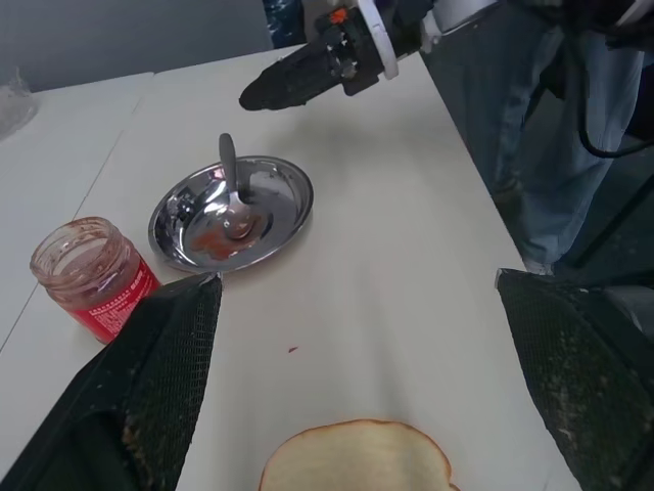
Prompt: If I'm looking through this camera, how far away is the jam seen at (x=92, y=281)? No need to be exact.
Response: Estimated at 24 cm.

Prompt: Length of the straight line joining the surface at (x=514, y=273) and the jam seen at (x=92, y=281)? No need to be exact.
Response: Close to 24 cm.

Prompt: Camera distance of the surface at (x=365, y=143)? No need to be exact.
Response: About 42 cm from the camera.

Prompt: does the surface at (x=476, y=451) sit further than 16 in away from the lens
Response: no

